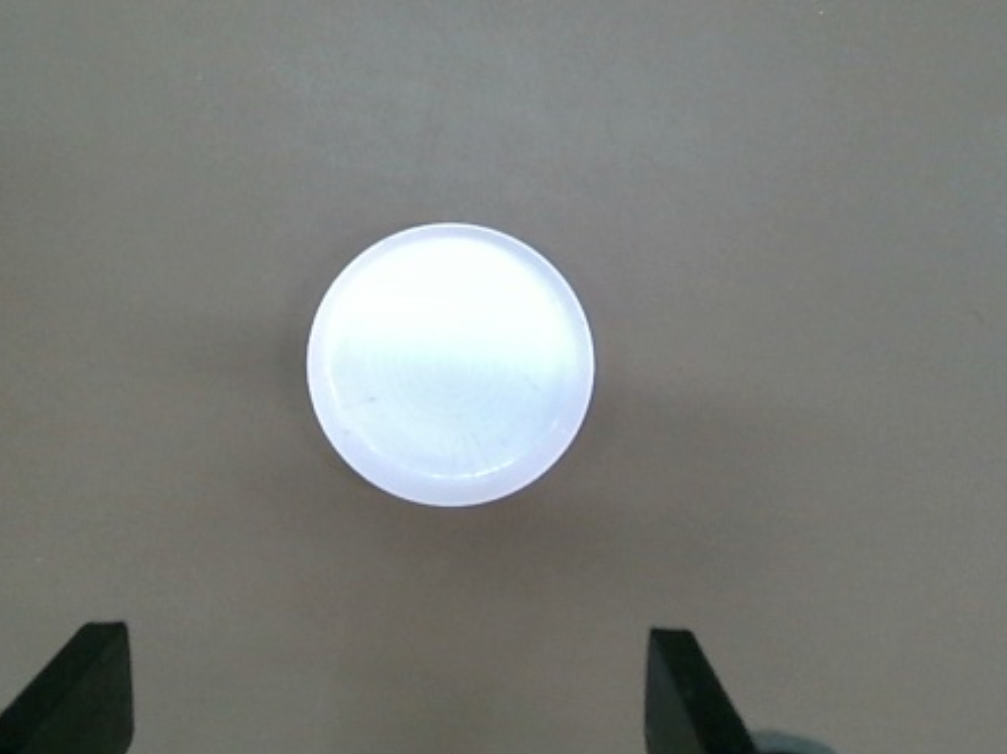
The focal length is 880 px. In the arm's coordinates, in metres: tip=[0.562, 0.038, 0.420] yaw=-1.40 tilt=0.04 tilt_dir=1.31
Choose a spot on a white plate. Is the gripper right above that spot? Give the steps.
White plate: pixel (453, 366)
Spot straight below the gripper: (455, 357)
Gap right in the picture ≈ -0.001 m
Gap up in the picture ≈ -0.006 m
Picture right, in the arm's axes = (cos(yaw), sin(yaw)) = (cos(-1.40), sin(-1.40)) = (0.170, -0.985)
Picture up, in the arm's axes = (-sin(yaw), cos(yaw)) = (0.985, 0.170)
Move = gap right × picture right + gap up × picture up = -0.001 × (0.170, -0.985) + (-0.006) × (0.985, 0.170) = (-0.006, 0.000) m
New position = tip + move = (0.562, 0.038) + (-0.006, 0.000) = (0.556, 0.038) m
Distance to move = √((-0.006)² + 0.000²) = 0.006 m
Lined up (within 0.02 m)? 0.006 < 0.02, so yes
